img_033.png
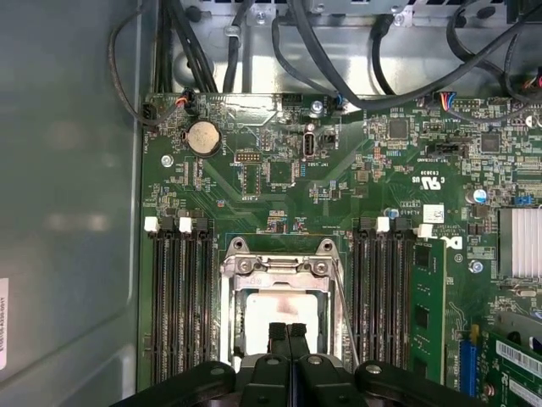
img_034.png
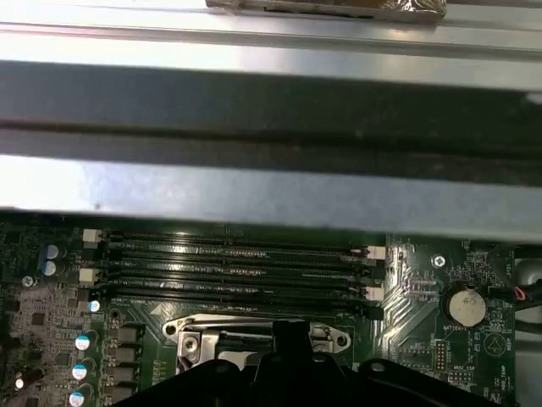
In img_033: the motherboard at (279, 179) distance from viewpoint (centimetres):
21
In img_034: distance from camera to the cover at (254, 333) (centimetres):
18
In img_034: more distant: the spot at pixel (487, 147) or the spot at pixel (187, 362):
spot at pixel (187, 362)
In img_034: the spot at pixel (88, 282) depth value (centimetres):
17
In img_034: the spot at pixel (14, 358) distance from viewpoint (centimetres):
18
